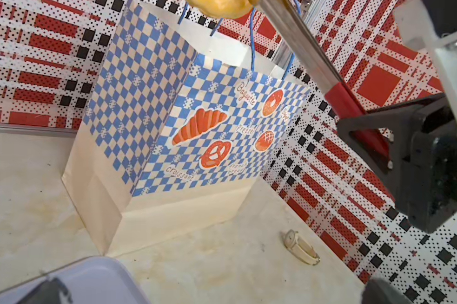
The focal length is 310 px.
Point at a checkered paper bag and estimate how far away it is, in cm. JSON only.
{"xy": [185, 121], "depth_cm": 34.8}
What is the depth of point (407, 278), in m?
0.643
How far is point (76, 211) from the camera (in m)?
0.442
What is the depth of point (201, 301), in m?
0.413
